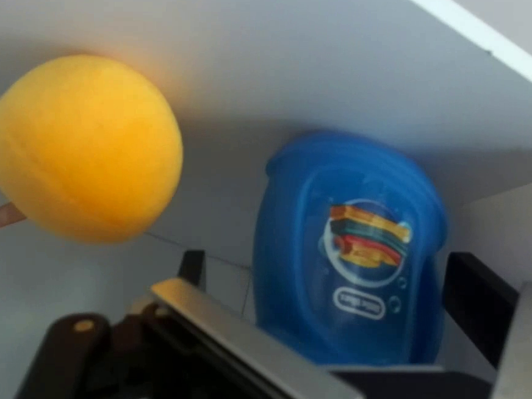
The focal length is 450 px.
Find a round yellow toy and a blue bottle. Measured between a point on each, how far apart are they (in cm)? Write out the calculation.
Round yellow toy: at (84, 149), depth: about 13.5 cm
Blue bottle: at (350, 237), depth: about 14.6 cm
Gap across the image: about 8.8 cm
Depth gap = 14.6 - 13.5 = 1.1 cm
Distance = sqrt(gap across the image^2 + depth gap^2) = sqrt(8.8^2 + 1.1^2) = 8.9 cm
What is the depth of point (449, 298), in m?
0.158
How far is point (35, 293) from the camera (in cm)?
29.7
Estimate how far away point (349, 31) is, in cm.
12.5
